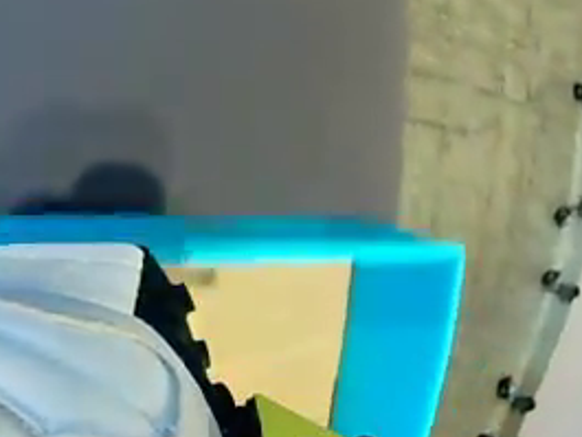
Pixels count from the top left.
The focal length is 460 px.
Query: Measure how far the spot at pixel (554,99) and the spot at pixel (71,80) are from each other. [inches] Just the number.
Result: 71.3
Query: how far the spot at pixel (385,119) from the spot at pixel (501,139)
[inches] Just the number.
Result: 50.5
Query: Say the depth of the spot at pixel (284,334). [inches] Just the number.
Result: 15.7
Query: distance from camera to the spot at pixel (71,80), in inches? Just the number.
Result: 12.1
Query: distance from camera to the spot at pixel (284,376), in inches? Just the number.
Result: 15.9
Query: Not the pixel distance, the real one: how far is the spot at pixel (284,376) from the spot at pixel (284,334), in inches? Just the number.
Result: 1.7
